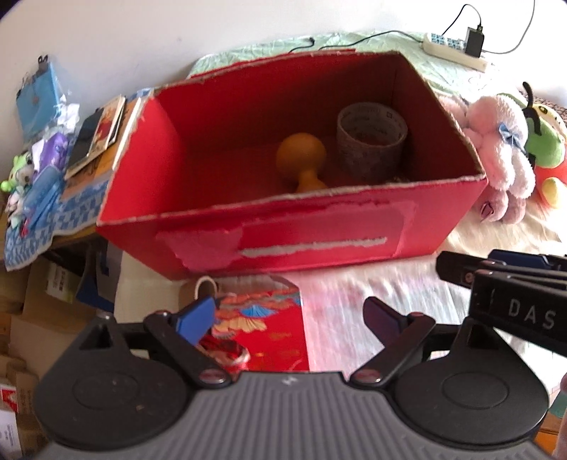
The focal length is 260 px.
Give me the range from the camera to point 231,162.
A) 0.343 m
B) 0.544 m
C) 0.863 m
A) 0.343 m
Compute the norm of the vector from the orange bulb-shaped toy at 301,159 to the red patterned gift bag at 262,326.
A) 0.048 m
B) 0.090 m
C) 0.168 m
C) 0.168 m
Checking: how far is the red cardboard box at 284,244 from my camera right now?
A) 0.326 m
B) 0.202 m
B) 0.202 m
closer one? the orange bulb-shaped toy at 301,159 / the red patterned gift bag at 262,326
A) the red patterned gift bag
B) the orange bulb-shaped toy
A) the red patterned gift bag
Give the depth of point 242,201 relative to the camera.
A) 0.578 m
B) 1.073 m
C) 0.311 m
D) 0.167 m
C) 0.311 m
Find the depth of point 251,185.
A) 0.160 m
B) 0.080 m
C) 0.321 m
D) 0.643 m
C) 0.321 m
